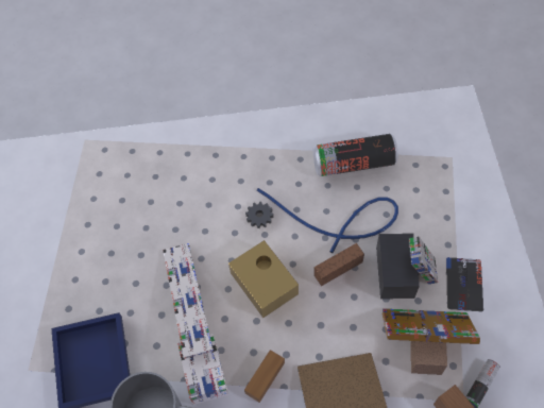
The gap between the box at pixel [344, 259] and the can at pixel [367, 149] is 134 mm.
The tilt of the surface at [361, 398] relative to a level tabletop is 14°.
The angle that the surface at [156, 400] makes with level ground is 0°.
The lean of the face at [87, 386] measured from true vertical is 90°.
